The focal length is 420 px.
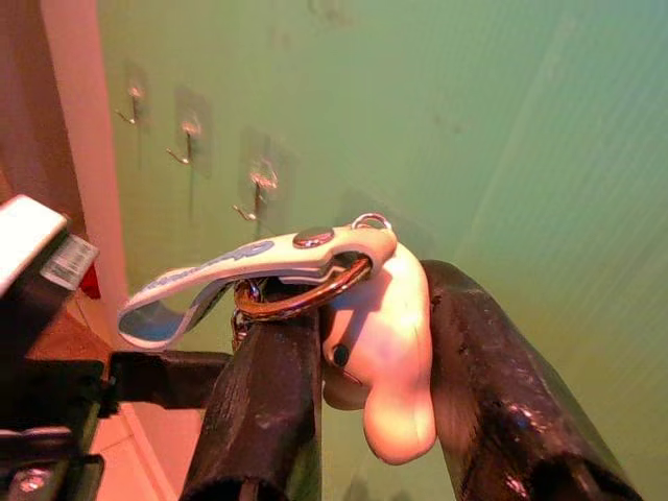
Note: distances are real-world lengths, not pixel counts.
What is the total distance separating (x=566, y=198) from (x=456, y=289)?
7.8 cm

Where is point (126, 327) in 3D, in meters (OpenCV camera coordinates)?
(-0.048, 0.019, 0.097)

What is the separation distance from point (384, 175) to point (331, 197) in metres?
0.041

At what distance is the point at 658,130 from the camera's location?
11.1 cm

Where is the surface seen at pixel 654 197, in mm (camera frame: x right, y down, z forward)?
(88, -13, 115)

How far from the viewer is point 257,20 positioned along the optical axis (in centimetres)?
24.3

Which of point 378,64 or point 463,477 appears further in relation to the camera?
point 378,64

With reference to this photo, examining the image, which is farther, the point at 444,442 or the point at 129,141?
the point at 129,141

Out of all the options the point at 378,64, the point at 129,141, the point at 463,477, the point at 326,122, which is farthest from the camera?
the point at 129,141

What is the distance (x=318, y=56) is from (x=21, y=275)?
159 mm

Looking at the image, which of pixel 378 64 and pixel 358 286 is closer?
pixel 358 286

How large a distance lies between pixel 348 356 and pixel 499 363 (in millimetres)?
27

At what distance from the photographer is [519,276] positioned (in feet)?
0.493

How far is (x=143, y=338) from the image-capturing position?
98 millimetres

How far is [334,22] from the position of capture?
0.196 m

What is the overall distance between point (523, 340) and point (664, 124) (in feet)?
0.276

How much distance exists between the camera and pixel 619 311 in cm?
12.7

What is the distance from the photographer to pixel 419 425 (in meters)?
0.075

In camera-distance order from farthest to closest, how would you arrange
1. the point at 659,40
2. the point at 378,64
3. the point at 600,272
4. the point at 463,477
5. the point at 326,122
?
1. the point at 326,122
2. the point at 378,64
3. the point at 600,272
4. the point at 659,40
5. the point at 463,477

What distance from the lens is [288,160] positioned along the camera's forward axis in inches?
9.69

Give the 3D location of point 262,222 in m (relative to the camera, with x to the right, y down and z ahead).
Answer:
(-0.048, -0.015, 0.281)

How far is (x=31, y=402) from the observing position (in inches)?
5.03

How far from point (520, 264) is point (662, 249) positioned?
4.2 centimetres
